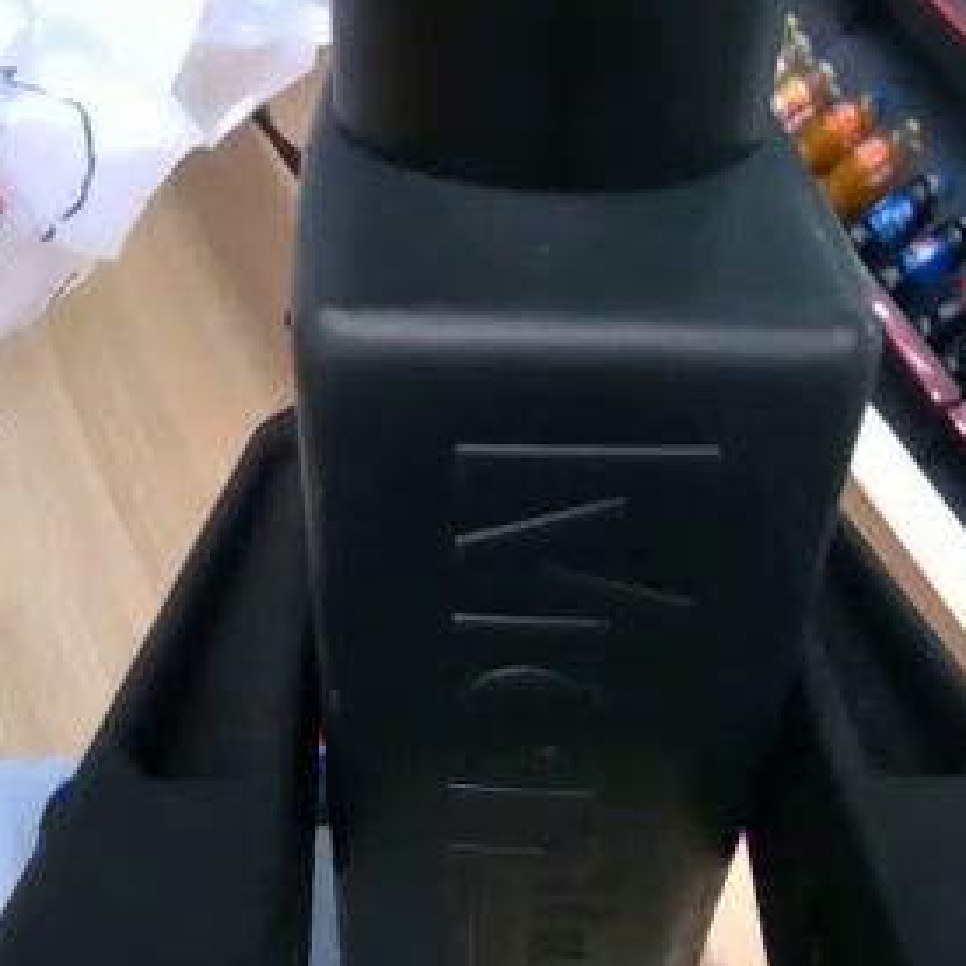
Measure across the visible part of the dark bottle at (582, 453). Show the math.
Real size ≈ 3.1 cm
Edge pixels: (304, 451), (850, 456)
Size in pixels = √((850 - 304)² + (456 - 451)²) = 546 px
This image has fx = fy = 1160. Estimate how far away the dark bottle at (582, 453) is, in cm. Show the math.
Distance = focal length × real size / size in pixels = 1160 × 3.1 / 546 = 6.6 cm
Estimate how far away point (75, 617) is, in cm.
26.5
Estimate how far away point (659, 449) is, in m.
0.07
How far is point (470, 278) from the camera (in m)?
0.07
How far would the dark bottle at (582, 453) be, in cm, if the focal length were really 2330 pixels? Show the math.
Distance = focal length × real size / size in pixels = 2330 × 3.1 / 546 = 13.2 cm
